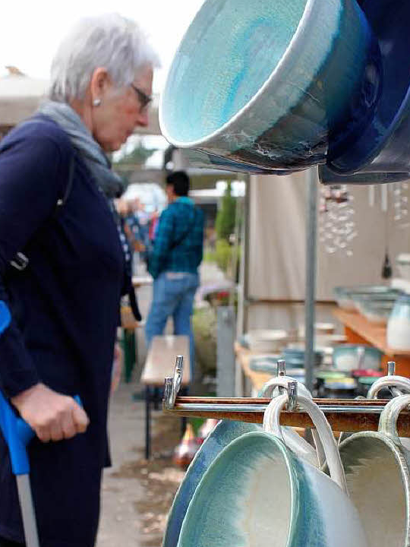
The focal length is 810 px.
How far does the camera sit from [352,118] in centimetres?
62

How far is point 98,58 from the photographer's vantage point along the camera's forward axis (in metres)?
1.66

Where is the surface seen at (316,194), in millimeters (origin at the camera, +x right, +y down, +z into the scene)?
(309, -220, 2264)

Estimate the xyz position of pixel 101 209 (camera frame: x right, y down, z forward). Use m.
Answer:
(-0.21, -0.13, 1.61)

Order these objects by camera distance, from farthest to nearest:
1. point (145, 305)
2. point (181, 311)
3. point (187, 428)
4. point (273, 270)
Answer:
1. point (145, 305)
2. point (181, 311)
3. point (273, 270)
4. point (187, 428)

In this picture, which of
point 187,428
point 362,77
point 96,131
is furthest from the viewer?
point 187,428

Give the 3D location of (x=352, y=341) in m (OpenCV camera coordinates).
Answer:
(0.78, 0.36, 4.29)

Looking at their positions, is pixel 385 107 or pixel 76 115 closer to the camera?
pixel 385 107

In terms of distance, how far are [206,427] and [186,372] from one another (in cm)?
87

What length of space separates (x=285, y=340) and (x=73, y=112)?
8.60 ft

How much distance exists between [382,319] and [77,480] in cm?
216

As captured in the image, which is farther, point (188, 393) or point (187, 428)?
point (188, 393)

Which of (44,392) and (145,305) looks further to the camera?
(145,305)

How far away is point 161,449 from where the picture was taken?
193 inches

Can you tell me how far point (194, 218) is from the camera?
6427mm

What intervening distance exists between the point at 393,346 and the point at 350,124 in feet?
7.84

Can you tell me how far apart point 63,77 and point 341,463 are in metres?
1.29

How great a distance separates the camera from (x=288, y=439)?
618 millimetres

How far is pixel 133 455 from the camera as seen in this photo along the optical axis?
480cm

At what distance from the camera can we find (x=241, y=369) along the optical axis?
4850mm

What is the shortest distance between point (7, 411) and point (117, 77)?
2.33 feet

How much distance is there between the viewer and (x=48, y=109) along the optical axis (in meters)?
1.63

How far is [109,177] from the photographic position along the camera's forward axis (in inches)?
64.9
